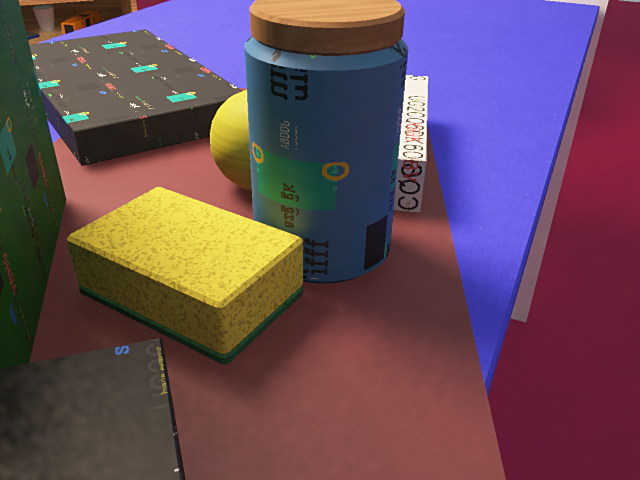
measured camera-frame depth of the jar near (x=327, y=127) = 293 millimeters
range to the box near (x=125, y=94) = 521 millimeters
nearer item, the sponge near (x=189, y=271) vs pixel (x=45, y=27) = the sponge near (x=189, y=271)
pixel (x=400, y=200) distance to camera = 415 millimeters
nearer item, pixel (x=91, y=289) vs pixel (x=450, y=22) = pixel (x=91, y=289)
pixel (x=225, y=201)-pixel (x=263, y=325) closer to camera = pixel (x=263, y=325)
